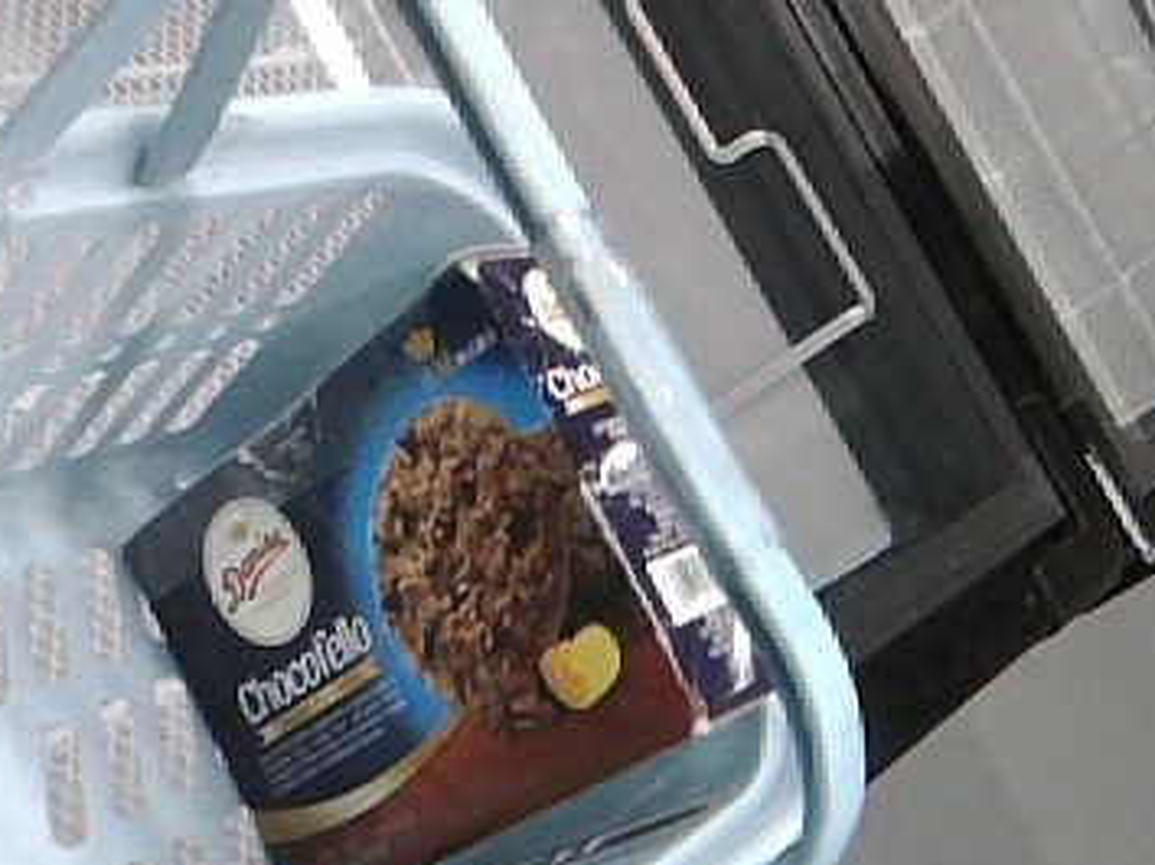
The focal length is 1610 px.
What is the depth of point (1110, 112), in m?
1.200
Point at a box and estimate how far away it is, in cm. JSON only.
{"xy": [442, 608], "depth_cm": 40.0}
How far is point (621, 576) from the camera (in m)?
0.372
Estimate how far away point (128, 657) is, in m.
0.447
